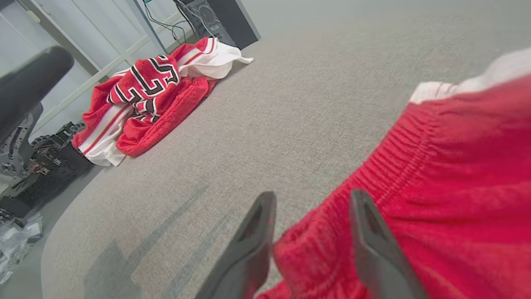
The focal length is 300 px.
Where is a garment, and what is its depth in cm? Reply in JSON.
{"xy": [151, 94], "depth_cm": 37.8}
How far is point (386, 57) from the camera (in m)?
0.242
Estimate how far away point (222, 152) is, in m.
0.256
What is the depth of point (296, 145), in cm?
21.1
